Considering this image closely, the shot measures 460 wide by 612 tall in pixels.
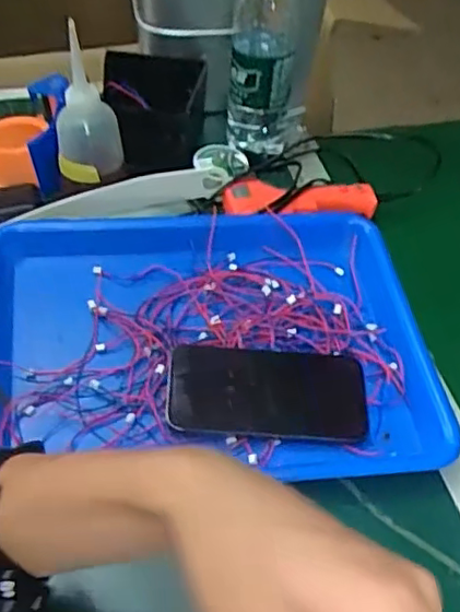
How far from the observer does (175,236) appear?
585 mm

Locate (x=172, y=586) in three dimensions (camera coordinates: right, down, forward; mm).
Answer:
(-37, 178, 414)

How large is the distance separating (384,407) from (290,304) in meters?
0.110

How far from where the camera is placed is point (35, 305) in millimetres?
523

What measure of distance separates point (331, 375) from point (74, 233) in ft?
0.798

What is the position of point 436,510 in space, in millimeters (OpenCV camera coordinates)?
(136, 135, 443)

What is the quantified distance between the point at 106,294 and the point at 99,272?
0.028 meters

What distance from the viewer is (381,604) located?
0.654 ft

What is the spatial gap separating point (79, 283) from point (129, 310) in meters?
0.053

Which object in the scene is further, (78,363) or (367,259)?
(367,259)

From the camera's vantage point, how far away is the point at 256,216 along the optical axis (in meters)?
0.591

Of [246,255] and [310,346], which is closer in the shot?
[310,346]

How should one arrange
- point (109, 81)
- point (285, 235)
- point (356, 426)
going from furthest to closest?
point (109, 81) > point (285, 235) > point (356, 426)

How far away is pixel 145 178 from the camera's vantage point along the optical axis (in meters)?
0.643

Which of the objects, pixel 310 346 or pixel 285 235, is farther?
pixel 285 235

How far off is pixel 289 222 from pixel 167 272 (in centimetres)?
11.9

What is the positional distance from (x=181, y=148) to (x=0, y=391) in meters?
0.311

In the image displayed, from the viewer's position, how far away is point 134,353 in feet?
1.687

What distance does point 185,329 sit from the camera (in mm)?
532

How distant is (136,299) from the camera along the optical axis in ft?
1.784

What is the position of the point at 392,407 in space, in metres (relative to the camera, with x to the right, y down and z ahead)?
(0.122, 0.076, 0.506)

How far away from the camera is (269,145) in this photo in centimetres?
73.7

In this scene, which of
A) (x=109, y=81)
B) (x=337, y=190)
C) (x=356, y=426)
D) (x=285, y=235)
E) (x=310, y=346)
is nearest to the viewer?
(x=356, y=426)
